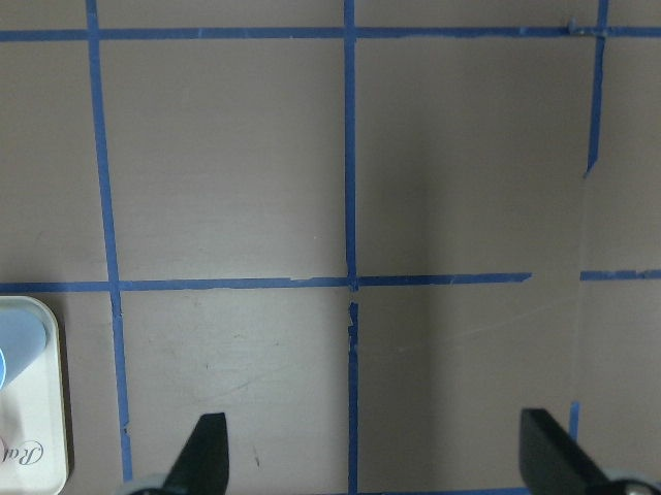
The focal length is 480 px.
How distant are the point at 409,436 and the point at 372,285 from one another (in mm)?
173

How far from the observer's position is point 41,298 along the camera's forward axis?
48.3 centimetres

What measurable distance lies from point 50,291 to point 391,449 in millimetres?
392

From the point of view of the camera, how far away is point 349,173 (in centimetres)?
47.6

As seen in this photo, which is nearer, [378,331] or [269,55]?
[269,55]

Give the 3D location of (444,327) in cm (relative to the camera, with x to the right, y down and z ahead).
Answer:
(11.7, 8.2, 50.2)

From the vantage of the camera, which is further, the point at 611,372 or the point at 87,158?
the point at 611,372

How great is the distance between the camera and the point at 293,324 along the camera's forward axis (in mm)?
496

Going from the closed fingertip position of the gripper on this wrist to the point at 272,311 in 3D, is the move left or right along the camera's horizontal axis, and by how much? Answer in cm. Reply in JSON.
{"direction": "left", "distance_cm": 7.6}

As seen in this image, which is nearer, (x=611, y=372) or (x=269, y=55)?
(x=269, y=55)

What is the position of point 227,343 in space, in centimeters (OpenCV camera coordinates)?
(-11.0, 9.8, 49.7)

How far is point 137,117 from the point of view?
46.0 cm

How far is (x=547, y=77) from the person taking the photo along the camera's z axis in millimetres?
469

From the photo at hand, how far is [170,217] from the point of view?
1.560 feet

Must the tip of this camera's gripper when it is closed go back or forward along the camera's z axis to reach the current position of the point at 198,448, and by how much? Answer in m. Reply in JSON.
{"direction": "back", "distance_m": 0.037}

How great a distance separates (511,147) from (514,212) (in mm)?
65

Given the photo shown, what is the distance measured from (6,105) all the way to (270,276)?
299mm

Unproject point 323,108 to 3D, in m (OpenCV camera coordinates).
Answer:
(-0.009, -0.137, 0.465)

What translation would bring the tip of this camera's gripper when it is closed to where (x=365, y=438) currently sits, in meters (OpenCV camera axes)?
(0.022, 0.147, 0.357)

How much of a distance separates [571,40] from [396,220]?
24.2 cm

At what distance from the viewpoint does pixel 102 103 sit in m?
0.457

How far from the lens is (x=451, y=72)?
46.5cm

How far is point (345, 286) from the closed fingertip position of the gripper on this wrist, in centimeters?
33.2

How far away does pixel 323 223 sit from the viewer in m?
0.482

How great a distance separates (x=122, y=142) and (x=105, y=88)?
5.3 cm
